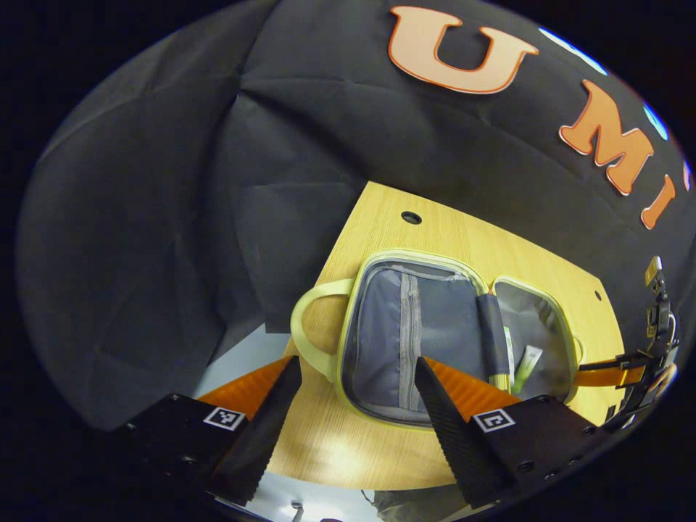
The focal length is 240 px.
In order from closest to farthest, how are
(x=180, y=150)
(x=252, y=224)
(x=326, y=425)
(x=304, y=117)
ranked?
(x=326, y=425) < (x=180, y=150) < (x=304, y=117) < (x=252, y=224)

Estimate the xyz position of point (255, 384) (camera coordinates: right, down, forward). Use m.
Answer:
(-0.051, 0.075, 0.101)

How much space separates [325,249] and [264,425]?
2.503 feet

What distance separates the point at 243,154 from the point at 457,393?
2.271 ft

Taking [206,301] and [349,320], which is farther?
[206,301]

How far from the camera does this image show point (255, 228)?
702 millimetres

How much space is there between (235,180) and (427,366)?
2.195 feet

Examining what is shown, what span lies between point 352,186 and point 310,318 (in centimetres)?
51.9

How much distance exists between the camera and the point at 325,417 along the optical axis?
21.9 centimetres

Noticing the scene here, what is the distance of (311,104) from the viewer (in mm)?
462

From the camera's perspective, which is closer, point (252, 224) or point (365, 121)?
point (365, 121)

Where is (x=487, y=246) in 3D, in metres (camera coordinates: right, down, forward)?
(0.391, -0.047, 0.567)

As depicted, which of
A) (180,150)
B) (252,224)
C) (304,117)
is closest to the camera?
(180,150)

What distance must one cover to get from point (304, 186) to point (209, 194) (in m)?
0.281

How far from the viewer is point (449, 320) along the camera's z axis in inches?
12.62

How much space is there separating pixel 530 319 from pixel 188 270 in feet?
2.933

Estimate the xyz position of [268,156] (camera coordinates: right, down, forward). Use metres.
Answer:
(-0.227, -0.333, 0.568)

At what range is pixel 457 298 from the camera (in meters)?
0.354

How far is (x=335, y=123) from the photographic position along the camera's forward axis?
1.688ft

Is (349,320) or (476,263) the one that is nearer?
(349,320)

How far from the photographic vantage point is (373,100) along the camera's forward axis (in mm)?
440

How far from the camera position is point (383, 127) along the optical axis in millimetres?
500

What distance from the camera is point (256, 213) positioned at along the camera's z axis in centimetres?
67.1
